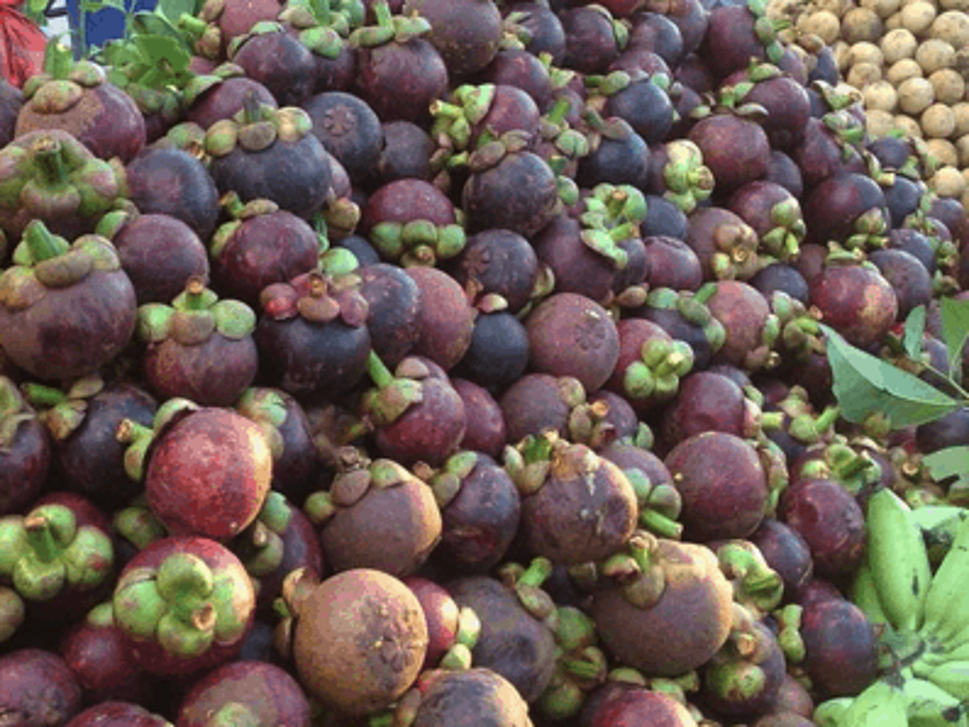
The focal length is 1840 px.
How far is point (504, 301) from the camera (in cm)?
120.4
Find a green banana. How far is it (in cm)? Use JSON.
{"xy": [896, 559], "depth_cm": 126.7}
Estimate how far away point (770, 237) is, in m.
1.42
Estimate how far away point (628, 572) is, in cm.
108.2
